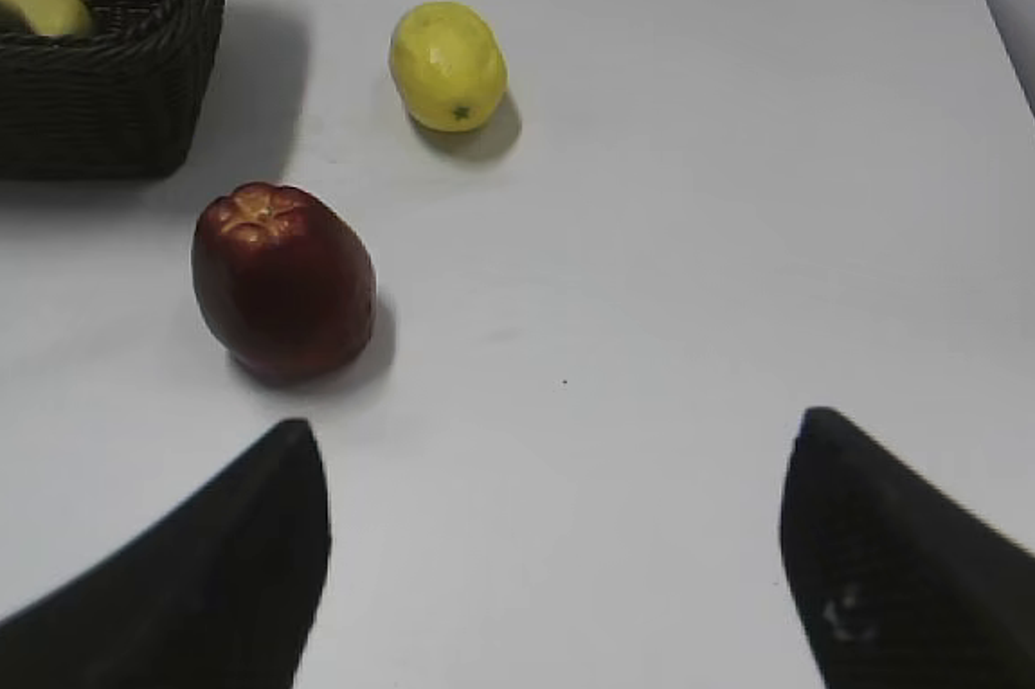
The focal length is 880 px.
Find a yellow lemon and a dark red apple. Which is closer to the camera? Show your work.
Yellow lemon: pixel (450, 65), depth ≈ 43.8 cm
Dark red apple: pixel (283, 281), depth ≈ 34.0 cm
Compare the depths: 34.0 < 43.8
Closer: dark red apple
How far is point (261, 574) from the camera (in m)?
0.096
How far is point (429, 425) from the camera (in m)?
0.376
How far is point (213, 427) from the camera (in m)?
0.369
